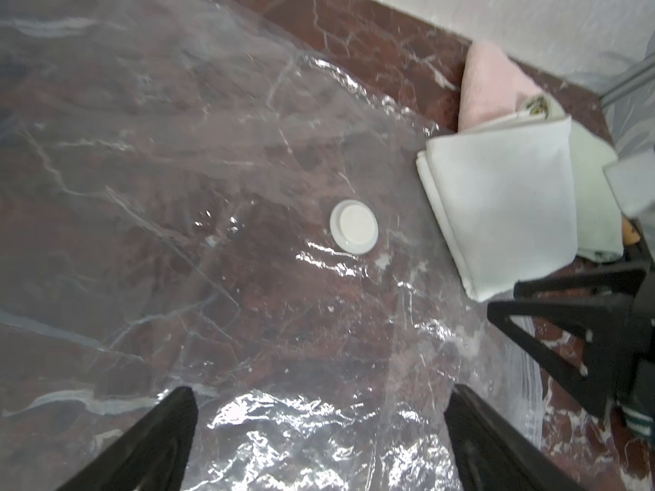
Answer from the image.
In this image, the depth of the point at (58, 433) is roughly 0.175 m.
A string stretched from the point at (272, 319) to the point at (58, 433) would measure 0.153 m.
Checking the point at (489, 460) against the point at (118, 209), the one with less depth is the point at (489, 460).
Looking through the camera, the point at (272, 319) is about 0.241 m away.
